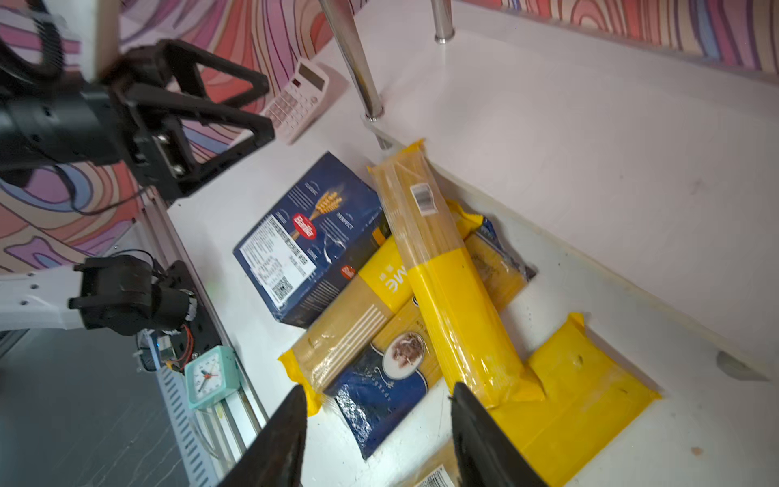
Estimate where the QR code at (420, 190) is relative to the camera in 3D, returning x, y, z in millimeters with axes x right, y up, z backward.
[55, 57, -319]
